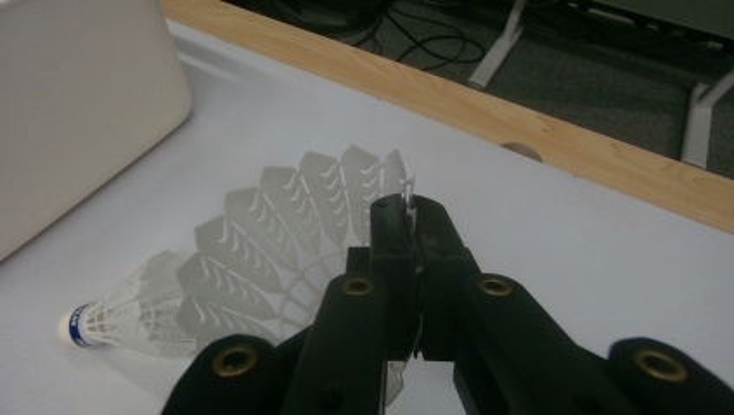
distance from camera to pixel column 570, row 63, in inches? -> 60.4 in
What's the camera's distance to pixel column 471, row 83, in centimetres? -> 139.4 cm
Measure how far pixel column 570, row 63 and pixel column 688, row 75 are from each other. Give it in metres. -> 0.468 m
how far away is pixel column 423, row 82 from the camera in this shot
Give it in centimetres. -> 44.2 cm
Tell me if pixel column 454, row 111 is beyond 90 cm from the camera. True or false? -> false
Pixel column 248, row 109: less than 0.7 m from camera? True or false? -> true
